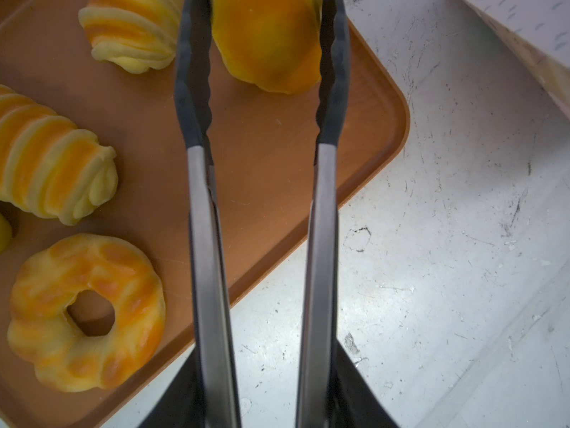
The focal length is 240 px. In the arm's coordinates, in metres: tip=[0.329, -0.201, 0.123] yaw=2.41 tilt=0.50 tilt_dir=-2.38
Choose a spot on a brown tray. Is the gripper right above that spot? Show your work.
Brown tray: at (20, 42)
Where the gripper would land: (261, 285)
Gap right in the picture ≈ -0.182 m
Gap up in the picture ≈ 0.173 m
Picture right, in the arm's axes = (cos(yaw), sin(yaw)) = (cos(2.41), sin(2.41)) = (-0.744, 0.668)
Picture up, in the arm's axes = (-sin(yaw), cos(yaw)) = (-0.668, -0.744)
Move = gap right * picture right + gap up * picture up = -0.182 * (-0.744, 0.668) + 0.173 * (-0.668, -0.744) = (0.020, -0.250) m
Target = tip + move = (0.329, -0.201) + (0.020, -0.250) = (0.349, -0.451) m
Length of the move = sqrt(0.020^2 + (-0.250)^2) = 0.251 m
Lined up (within 0.02 m)? 0.251 >= 0.02, so no
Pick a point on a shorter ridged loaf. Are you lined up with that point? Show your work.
Shorter ridged loaf: at (13, 150)
Where the gripper would land: (261, 285)
Gap right in the picture ≈ -0.151 m
Gap up in the picture ≈ 0.086 m
Picture right, in the arm's axes = (cos(yaw), sin(yaw)) = (cos(2.41), sin(2.41)) = (-0.744, 0.668)
Picture up, in the arm's axes = (-sin(yaw), cos(yaw)) = (-0.668, -0.744)
Move = gap right * picture right + gap up * picture up = -0.151 * (-0.744, 0.668) + 0.086 * (-0.668, -0.744) = (0.055, -0.165) m
Target = tip + move = (0.329, -0.201) + (0.055, -0.165) = (0.384, -0.366) m
Length of the move = sqrt(0.055^2 + (-0.165)^2) = 0.174 m
Lined up (within 0.02 m)? 0.174 >= 0.02, so no
